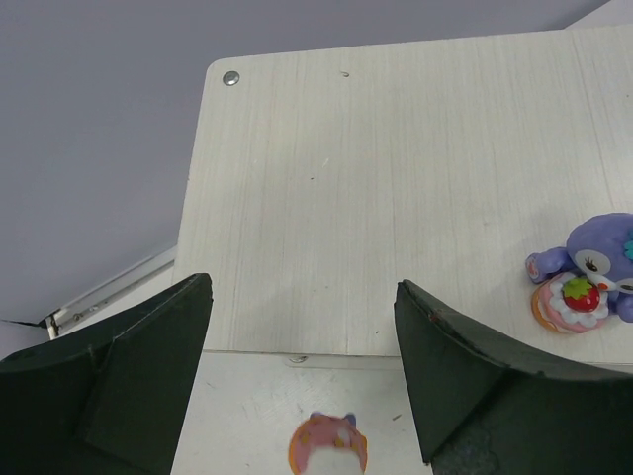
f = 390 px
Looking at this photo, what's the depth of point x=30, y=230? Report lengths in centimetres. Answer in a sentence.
Seen from the camera, point x=30, y=230 lies at a depth of 45.8 centimetres.
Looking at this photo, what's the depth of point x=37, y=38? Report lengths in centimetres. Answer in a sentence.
Seen from the camera, point x=37, y=38 lies at a depth of 29.9 centimetres.
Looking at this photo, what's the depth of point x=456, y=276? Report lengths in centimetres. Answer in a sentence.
Seen from the camera, point x=456, y=276 lies at a depth of 19.8 centimetres.
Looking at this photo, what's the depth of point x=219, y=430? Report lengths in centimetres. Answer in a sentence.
Seen from the camera, point x=219, y=430 lies at a depth of 52.1 centimetres.
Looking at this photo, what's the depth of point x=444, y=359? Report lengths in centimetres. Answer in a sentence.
Seen from the camera, point x=444, y=359 lies at a depth of 9.1 centimetres.
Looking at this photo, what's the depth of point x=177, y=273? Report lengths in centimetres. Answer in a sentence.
Seen from the camera, point x=177, y=273 lies at a depth of 22.3 centimetres.
